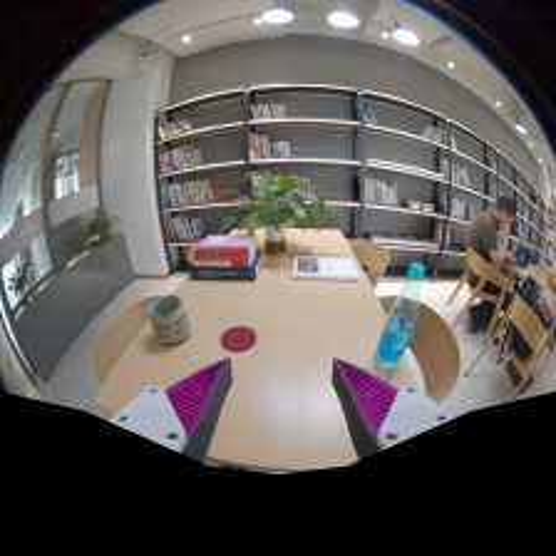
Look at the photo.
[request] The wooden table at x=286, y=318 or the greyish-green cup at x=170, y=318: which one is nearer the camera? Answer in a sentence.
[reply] I'd say the greyish-green cup.
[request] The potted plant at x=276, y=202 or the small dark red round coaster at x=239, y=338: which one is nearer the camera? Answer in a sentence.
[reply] I'd say the small dark red round coaster.
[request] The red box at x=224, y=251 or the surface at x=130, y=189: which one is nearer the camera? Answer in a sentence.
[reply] I'd say the red box at x=224, y=251.
